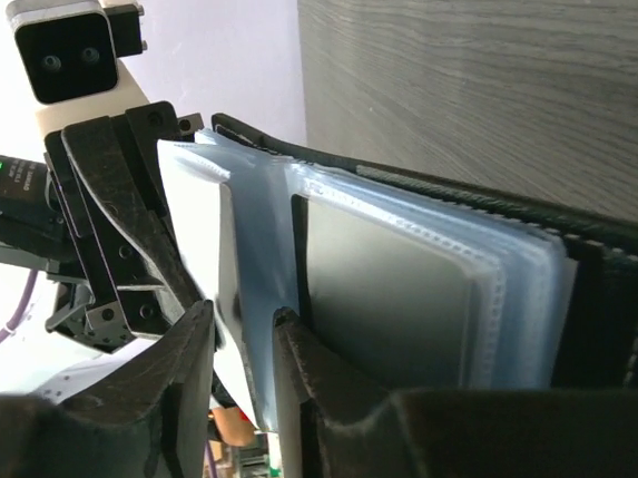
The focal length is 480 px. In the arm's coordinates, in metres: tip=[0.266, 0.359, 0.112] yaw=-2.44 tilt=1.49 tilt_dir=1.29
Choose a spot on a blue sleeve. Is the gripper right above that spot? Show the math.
Blue sleeve: pixel (258, 261)
Going straight down, the gripper lands at: (562, 280)
Gap right in the image: about -0.014 m
Gap up in the image: about 0.021 m
Image right, in the arm's axes = (cos(yaw), sin(yaw)) = (cos(-2.44), sin(-2.44)) = (-0.764, -0.645)
Image up, in the arm's axes = (-sin(yaw), cos(yaw)) = (0.645, -0.764)
Move = gap right * image right + gap up * image up = -0.014 * (-0.764, -0.645) + 0.021 * (0.645, -0.764) = (0.024, -0.007) m
Goal = tip + move = (0.266, 0.359) + (0.024, -0.007) = (0.290, 0.352) m
Length of the move = sqrt(0.024^2 + (-0.007)^2) = 0.025 m
Lined up (within 0.02 m)? 0.025 >= 0.02, so no
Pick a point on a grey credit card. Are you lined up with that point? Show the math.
Grey credit card: pixel (385, 294)
Going straight down, the gripper lands at: (562, 280)
Gap right in the image: about -0.001 m
Gap up in the image: about 0.059 m (as if seen from straight overhead; perspective puts the point's pixel below the landing spot)
Image right, in the arm's axes = (cos(yaw), sin(yaw)) = (cos(-2.44), sin(-2.44)) = (-0.764, -0.645)
Image up, in the arm's axes = (-sin(yaw), cos(yaw)) = (0.645, -0.764)
Move = gap right * image right + gap up * image up = -0.001 * (-0.764, -0.645) + 0.059 * (0.645, -0.764) = (0.039, -0.044) m
Goal = tip + move = (0.266, 0.359) + (0.039, -0.044) = (0.305, 0.315) m
Length of the move = sqrt(0.039^2 + (-0.044)^2) = 0.059 m
Lined up (within 0.02 m)? 0.059 >= 0.02, so no
